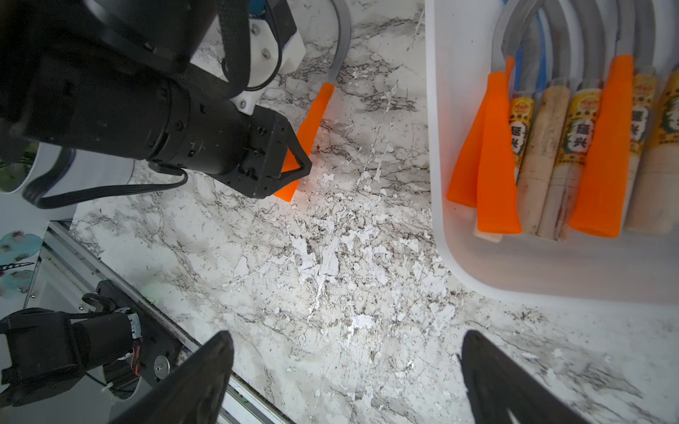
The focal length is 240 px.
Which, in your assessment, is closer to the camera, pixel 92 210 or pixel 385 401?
pixel 385 401

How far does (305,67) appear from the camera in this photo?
325 mm

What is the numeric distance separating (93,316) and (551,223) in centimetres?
58.5

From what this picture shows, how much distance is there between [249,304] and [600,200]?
375 millimetres

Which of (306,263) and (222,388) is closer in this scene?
(222,388)

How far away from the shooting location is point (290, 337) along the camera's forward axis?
299mm

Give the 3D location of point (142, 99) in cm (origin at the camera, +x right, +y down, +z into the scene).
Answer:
(-9.2, -4.8, 11.0)

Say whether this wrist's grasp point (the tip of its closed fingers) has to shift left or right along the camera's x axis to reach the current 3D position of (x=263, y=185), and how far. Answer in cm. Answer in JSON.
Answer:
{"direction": "left", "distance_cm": 5.9}

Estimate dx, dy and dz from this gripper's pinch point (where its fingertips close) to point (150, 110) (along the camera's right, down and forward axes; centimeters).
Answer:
(-9.2, -9.5, 1.9)

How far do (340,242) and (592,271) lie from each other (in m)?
0.237

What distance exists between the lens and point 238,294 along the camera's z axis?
329 millimetres

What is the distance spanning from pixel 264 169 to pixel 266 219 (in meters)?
0.161

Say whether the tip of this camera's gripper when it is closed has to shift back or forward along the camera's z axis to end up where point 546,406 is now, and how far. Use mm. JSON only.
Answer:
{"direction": "back", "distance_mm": 34}

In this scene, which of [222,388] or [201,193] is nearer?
[222,388]

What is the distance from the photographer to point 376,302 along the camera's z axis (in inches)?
10.62

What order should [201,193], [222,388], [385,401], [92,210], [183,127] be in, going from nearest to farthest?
[222,388] → [183,127] → [385,401] → [201,193] → [92,210]

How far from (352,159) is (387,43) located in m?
0.139

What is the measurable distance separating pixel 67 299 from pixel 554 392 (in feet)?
2.386

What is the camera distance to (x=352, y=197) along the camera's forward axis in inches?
11.37

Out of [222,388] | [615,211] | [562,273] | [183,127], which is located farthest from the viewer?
[562,273]

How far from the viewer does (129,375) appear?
0.348 metres

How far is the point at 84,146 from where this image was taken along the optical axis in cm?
10.4

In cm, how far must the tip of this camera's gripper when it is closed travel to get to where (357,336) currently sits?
19.8

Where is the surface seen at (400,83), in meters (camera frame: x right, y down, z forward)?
(0.070, -0.140, 0.282)

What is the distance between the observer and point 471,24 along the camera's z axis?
0.262m

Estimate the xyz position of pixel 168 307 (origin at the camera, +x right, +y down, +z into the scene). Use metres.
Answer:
(-0.266, 0.141, 0.367)

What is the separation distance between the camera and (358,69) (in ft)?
0.985
